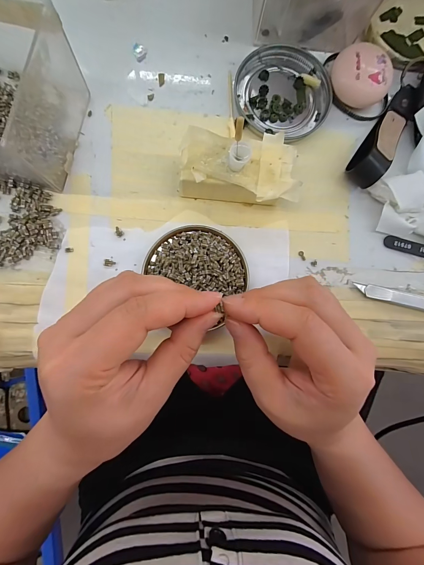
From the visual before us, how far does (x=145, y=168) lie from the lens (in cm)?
22.3

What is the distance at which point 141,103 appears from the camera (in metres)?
0.23

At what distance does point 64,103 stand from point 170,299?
0.20 metres

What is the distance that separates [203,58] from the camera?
0.23 m

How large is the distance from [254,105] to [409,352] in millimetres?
241

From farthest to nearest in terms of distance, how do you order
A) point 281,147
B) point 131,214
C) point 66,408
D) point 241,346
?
point 131,214, point 281,147, point 241,346, point 66,408

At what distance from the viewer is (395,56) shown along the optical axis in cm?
23.5

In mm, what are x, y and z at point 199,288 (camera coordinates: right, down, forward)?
(-9, 4, 210)

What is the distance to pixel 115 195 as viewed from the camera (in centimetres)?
21.9

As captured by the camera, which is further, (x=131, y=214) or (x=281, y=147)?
(x=131, y=214)

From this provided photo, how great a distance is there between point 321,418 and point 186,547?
13.7 centimetres

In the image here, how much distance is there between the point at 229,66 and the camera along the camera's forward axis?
9.17 inches

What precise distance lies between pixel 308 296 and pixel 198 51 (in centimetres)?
22.7

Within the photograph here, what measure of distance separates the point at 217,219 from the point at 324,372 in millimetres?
137

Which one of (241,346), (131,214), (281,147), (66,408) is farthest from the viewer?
(131,214)

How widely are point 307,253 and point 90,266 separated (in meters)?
0.17

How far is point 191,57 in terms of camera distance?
9.16 inches

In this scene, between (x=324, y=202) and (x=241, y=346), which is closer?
(x=241, y=346)

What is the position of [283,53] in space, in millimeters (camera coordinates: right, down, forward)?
(60, -194, 236)

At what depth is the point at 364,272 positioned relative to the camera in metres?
0.23

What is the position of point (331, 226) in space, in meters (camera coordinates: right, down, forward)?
(0.099, -0.047, 0.231)

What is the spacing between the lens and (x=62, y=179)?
8.36 inches
